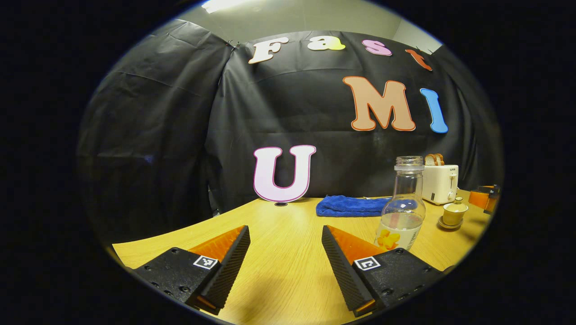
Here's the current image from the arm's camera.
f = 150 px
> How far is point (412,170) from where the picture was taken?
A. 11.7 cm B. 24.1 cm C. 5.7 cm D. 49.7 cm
A
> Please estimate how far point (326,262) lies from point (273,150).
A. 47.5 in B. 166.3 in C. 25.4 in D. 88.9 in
C
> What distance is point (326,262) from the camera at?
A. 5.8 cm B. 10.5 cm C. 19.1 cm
C
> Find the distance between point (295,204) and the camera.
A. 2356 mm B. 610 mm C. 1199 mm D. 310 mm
B
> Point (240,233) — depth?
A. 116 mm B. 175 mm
A
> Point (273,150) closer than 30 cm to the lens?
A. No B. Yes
A
